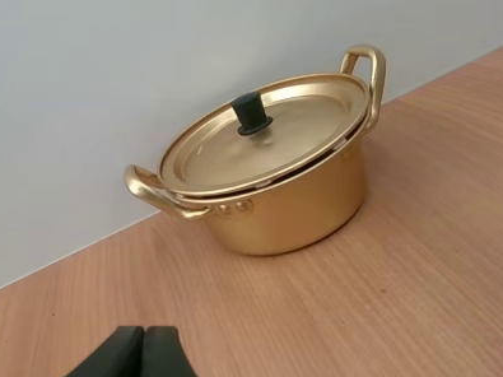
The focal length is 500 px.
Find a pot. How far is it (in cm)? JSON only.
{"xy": [269, 167], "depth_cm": 32.0}
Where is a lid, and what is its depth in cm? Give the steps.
Pixel: (262, 135)
Endpoints: (164, 185), (366, 84)
Apparent size = sqrt((366 - 164)^2 + (185 - 84)^2) = 226 px
Physical size ≈ 16.2 cm
Distance from the camera = focal length * physical size / apparent size = 500 * 16.2 / 226 = 35.8 cm
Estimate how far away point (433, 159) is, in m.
0.383
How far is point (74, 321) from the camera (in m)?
0.410
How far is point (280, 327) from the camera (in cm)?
30.8
